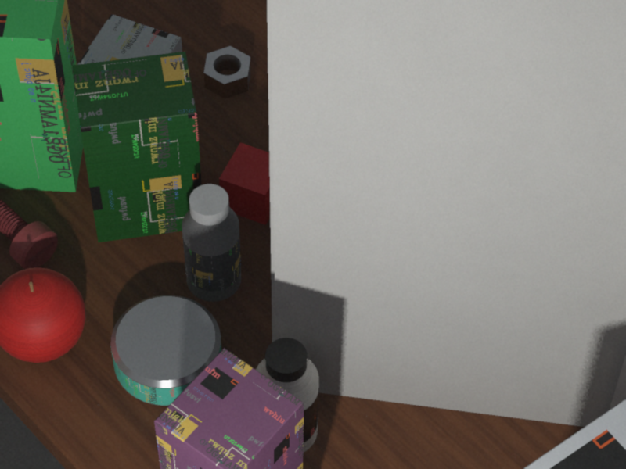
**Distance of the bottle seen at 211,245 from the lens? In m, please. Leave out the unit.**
1.33

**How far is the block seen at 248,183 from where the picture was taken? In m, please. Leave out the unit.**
1.41

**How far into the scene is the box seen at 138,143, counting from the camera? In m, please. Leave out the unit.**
1.33

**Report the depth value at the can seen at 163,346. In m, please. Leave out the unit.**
1.33

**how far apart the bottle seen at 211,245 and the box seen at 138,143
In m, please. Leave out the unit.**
0.10

